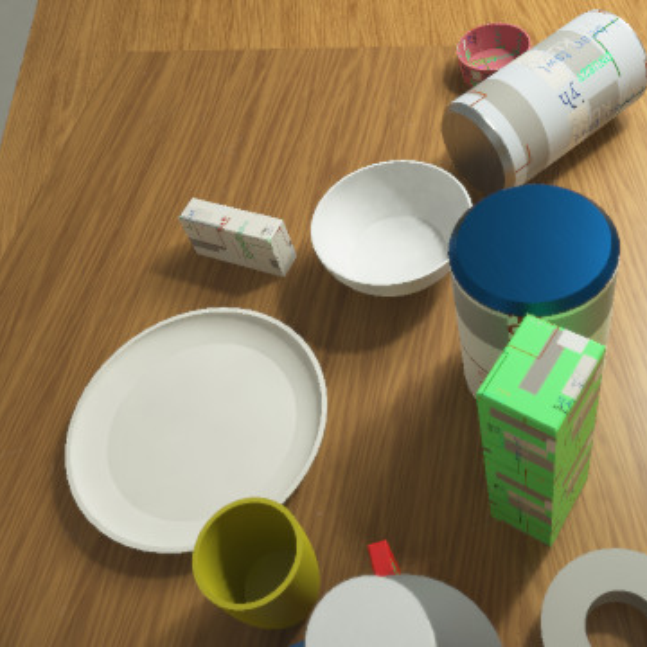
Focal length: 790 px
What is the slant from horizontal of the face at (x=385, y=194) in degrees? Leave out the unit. 56
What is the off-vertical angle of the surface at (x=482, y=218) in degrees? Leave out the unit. 89
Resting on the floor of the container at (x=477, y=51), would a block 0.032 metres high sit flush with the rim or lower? no
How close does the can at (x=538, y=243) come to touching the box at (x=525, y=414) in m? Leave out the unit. 0.012
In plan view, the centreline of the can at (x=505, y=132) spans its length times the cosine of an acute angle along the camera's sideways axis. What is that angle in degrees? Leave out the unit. 36
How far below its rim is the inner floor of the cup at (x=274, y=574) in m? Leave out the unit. 0.053
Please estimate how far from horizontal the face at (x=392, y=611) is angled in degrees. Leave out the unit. 0
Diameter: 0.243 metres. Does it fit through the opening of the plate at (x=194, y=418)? no
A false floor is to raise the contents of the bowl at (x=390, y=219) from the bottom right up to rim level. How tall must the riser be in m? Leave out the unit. 0.031
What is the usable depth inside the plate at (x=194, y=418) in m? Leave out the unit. 0.010
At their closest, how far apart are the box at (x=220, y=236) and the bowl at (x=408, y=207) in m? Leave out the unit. 0.021
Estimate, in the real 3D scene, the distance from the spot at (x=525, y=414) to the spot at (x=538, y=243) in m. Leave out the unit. 0.093
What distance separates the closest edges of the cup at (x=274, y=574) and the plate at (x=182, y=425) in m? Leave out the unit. 0.010
